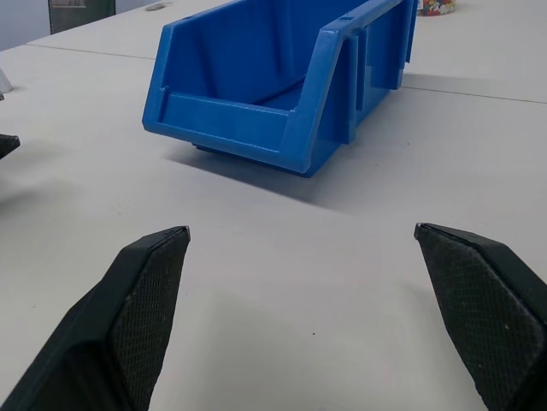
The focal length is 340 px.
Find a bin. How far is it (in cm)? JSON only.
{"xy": [282, 80], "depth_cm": 29.9}
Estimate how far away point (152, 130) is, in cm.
21.5
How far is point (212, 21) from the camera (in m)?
0.228
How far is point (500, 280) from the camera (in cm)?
6.6
